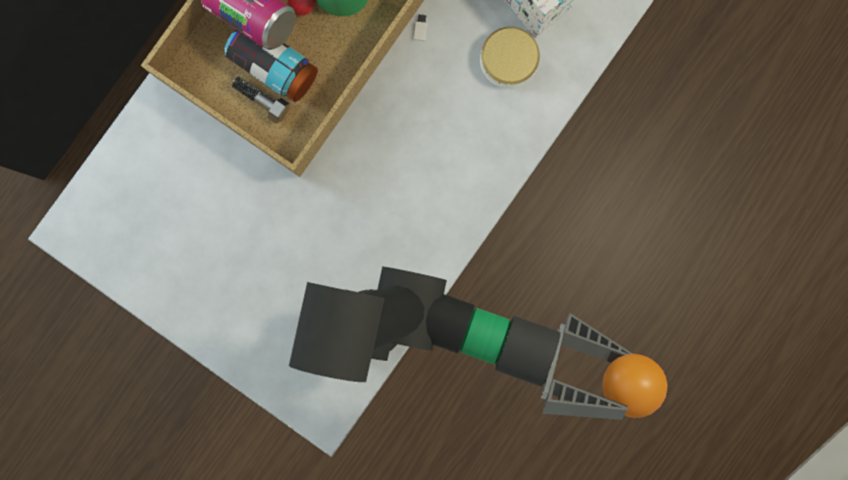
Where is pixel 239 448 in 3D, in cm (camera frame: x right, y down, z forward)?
(-40.8, 46.1, 230.1)

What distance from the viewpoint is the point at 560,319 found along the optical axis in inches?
91.31

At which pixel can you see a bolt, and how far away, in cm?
[262,100], 149.6 cm

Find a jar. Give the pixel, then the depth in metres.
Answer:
(272,65), 1.461 metres

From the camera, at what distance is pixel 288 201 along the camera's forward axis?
1516mm

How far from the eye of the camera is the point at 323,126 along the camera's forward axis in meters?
1.447

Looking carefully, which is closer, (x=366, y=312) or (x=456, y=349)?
(x=366, y=312)

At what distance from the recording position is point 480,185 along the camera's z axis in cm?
151.8

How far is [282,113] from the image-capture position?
1493 millimetres

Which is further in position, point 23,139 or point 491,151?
point 23,139

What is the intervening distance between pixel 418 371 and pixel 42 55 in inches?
39.96

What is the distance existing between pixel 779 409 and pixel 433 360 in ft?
2.540

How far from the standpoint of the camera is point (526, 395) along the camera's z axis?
2.309 metres

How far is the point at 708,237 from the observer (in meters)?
2.331

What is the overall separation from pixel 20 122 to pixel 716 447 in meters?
1.618

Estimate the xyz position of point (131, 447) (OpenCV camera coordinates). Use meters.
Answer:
(-0.646, 0.458, 2.301)

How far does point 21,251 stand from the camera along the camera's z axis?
2327 mm

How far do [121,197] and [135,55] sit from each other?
931 mm

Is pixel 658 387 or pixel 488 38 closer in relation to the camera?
pixel 658 387
